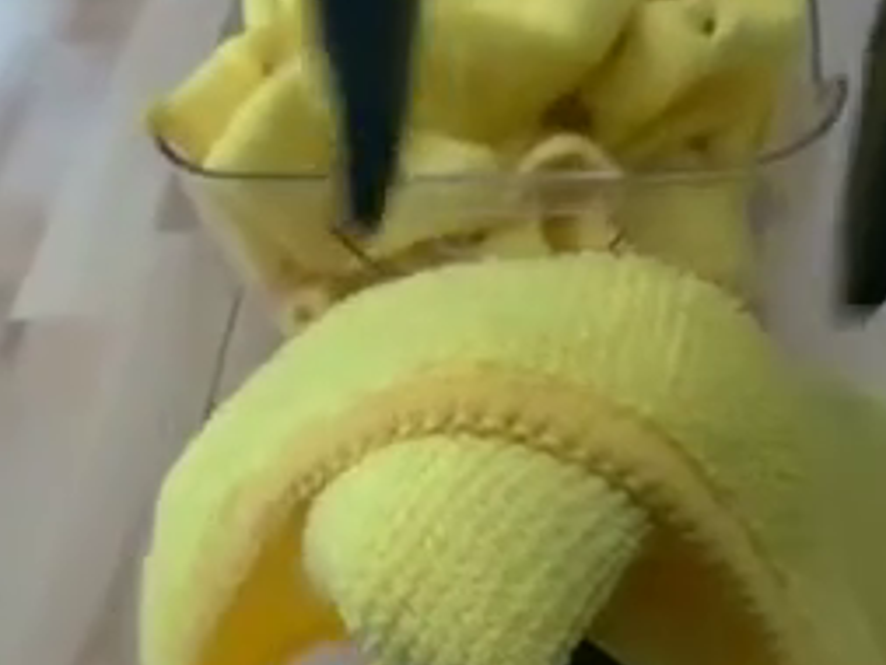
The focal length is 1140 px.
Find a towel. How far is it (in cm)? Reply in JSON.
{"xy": [614, 22], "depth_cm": 29.1}
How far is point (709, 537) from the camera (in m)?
0.104
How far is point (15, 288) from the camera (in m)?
0.419
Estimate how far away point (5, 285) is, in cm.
42.1
